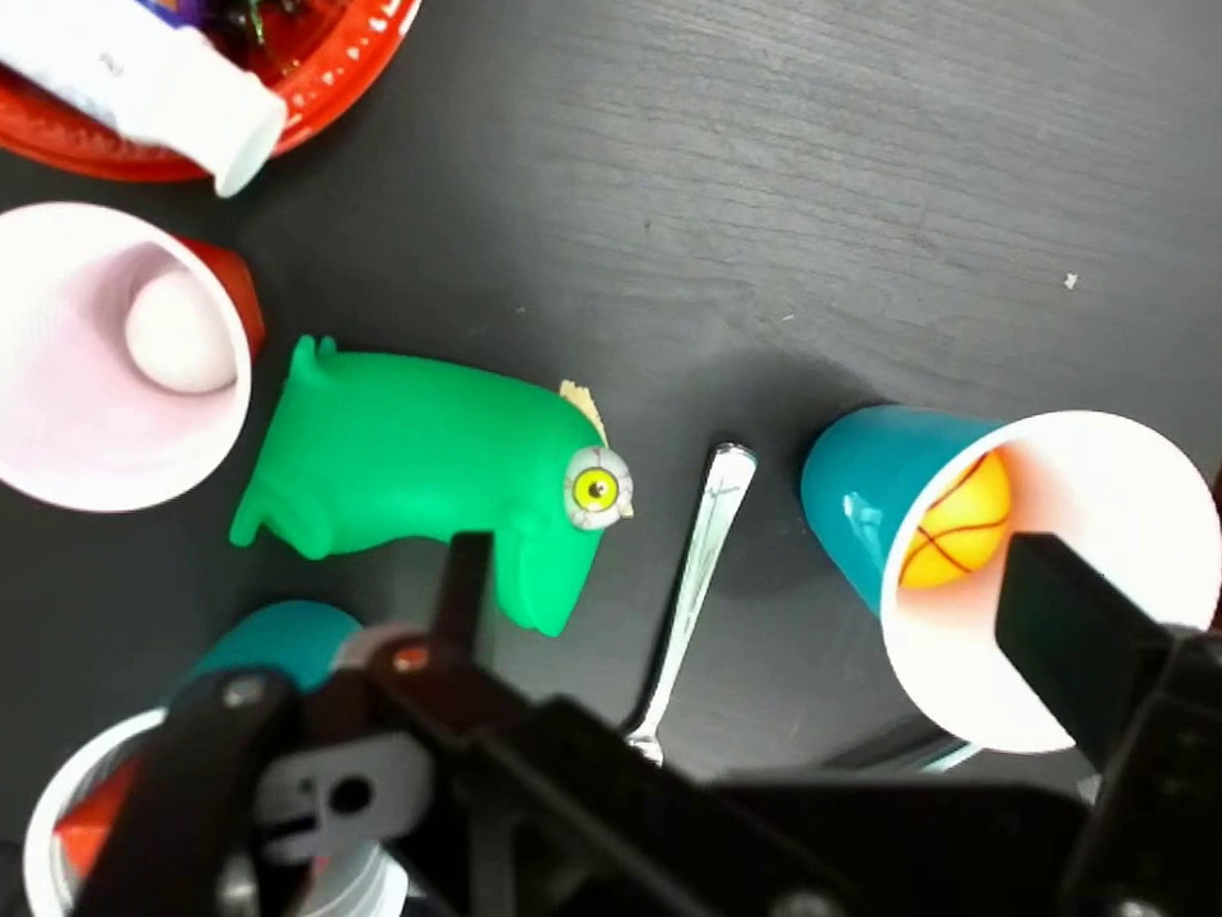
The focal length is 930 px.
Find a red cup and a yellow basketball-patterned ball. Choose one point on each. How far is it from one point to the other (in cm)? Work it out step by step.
Red cup: pixel (65, 420), depth ≈ 26.2 cm
Yellow basketball-patterned ball: pixel (955, 522), depth ≈ 31.2 cm
Gap across the image ≈ 27.2 cm
Depth gap = 31.2 - 26.2 = 5.0 cm
Distance = sqrt(gap across the image^2 + depth gap^2) = sqrt(27.2^2 + 5.0^2) = 27.7 cm
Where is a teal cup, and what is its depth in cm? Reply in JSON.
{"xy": [880, 496], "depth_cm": 28.0}
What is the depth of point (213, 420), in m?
0.272
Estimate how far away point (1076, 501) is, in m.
0.297
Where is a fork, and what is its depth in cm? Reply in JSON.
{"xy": [695, 559], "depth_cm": 36.6}
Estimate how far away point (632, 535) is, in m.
0.367
